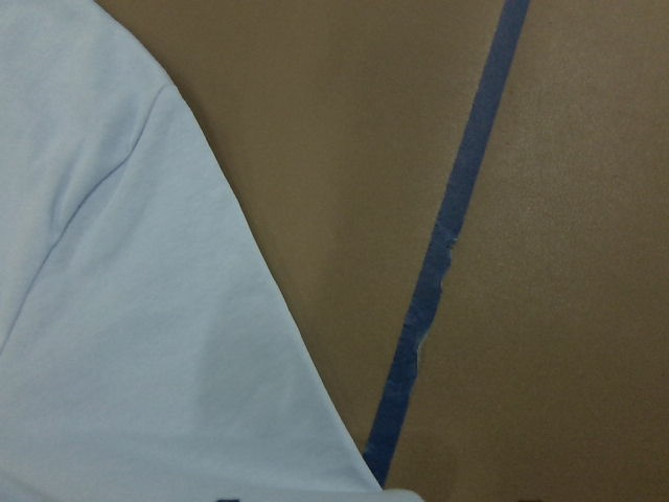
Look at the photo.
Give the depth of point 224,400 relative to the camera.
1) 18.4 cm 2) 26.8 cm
1
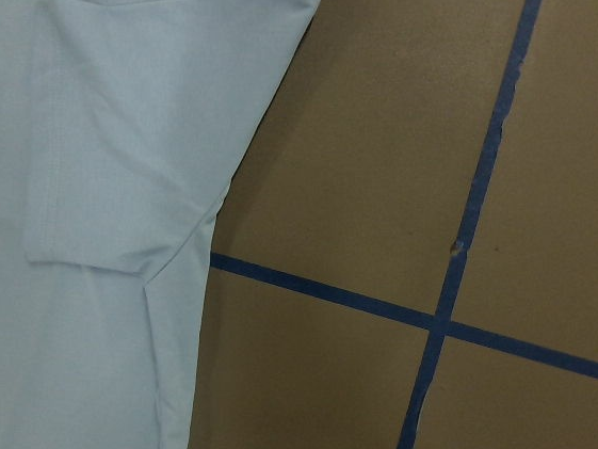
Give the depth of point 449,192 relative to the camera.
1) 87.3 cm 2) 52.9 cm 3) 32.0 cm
3
